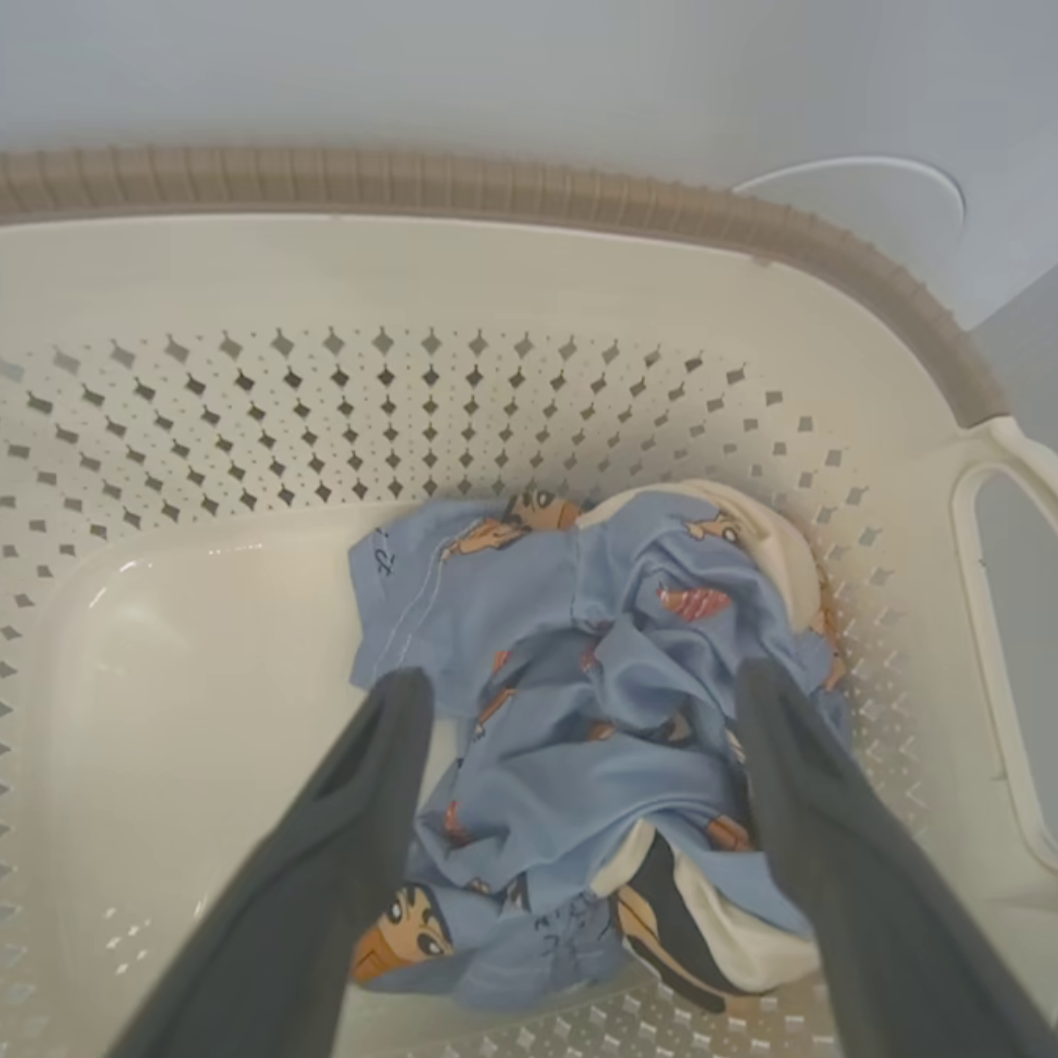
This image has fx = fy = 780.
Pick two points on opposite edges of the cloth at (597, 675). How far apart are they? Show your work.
Actual size ≈ 13.5 cm
Edge pixels: (597, 508), (599, 980)
Size in the image = √((599 − 597)² + (980 − 508)²) = 472 px
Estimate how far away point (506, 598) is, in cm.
21.8
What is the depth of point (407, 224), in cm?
16.8
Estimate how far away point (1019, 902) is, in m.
0.175
